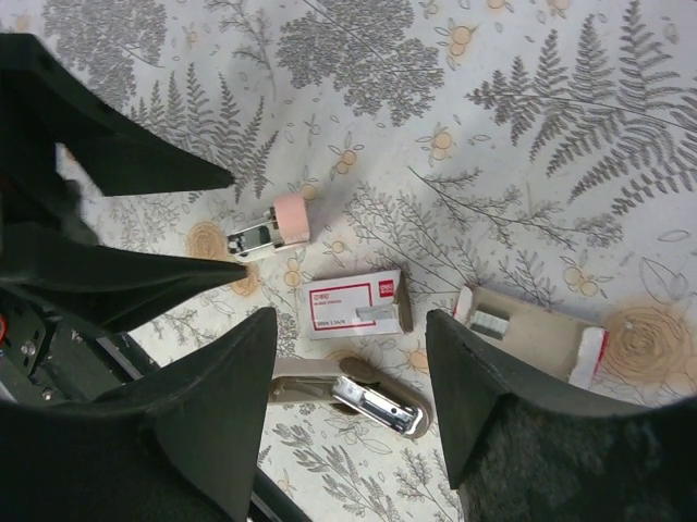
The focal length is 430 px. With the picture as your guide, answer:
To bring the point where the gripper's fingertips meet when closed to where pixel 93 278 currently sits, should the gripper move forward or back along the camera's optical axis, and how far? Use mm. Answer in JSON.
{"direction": "forward", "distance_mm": 22}

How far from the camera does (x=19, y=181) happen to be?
16.1 centimetres

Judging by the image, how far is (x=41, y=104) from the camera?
17.9 centimetres

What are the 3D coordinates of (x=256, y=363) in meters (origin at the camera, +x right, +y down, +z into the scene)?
(-0.026, 0.027, 0.117)

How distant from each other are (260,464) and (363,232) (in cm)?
19.5

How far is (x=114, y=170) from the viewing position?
225 millimetres

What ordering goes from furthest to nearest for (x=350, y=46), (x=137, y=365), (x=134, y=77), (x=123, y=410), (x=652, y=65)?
1. (x=137, y=365)
2. (x=134, y=77)
3. (x=350, y=46)
4. (x=652, y=65)
5. (x=123, y=410)

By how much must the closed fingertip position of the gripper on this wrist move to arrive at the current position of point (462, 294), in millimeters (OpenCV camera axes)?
(63, -2, 94)

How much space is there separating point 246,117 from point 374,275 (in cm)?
15.0

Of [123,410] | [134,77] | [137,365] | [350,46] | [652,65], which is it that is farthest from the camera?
[137,365]

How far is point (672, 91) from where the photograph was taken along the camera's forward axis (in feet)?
0.675

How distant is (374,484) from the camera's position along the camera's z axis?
0.285 m

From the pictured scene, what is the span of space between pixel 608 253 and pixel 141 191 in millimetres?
262

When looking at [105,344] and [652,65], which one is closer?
[652,65]

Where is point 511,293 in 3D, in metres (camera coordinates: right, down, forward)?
(0.090, 0.015, 0.242)

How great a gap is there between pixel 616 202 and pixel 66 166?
0.444m

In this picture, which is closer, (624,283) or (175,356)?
(624,283)

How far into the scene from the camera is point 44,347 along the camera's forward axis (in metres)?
0.408

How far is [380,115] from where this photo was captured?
0.870 ft

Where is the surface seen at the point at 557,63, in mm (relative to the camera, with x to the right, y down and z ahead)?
(109, -108, 225)

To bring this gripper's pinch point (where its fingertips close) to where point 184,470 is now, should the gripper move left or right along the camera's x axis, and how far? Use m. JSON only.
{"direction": "left", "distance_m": 0.027}

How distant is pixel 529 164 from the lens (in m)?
0.233

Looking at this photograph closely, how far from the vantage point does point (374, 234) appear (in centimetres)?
27.3

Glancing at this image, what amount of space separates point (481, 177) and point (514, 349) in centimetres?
10.0

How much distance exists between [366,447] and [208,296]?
0.163 m

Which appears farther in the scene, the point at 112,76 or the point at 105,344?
the point at 105,344

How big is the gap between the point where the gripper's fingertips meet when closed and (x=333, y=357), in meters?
0.148
